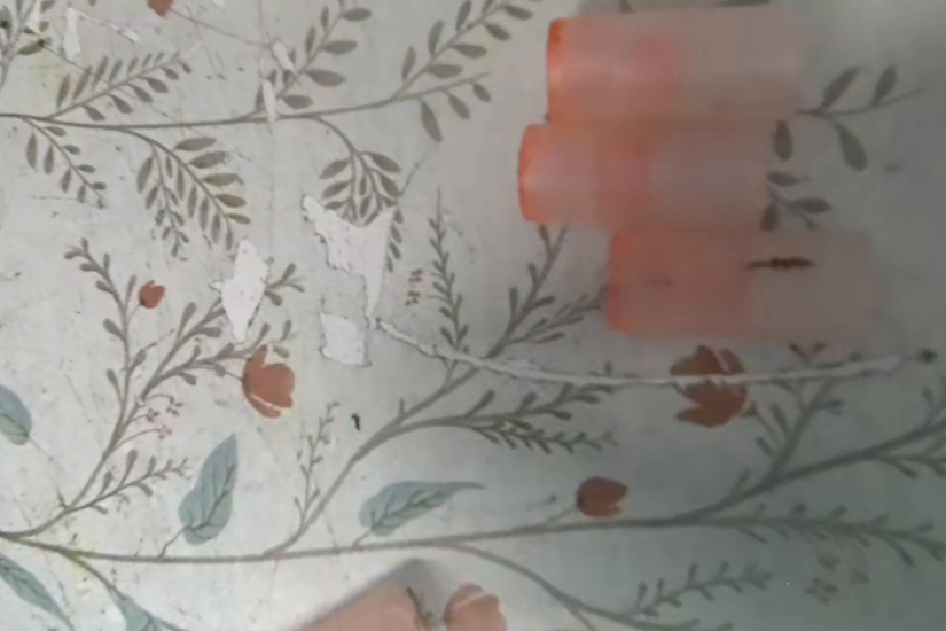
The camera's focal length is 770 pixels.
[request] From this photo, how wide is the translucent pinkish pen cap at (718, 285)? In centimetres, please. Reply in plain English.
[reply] I'd put it at 1.4 centimetres.
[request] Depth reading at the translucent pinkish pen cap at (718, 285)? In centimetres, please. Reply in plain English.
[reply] About 11.1 centimetres.
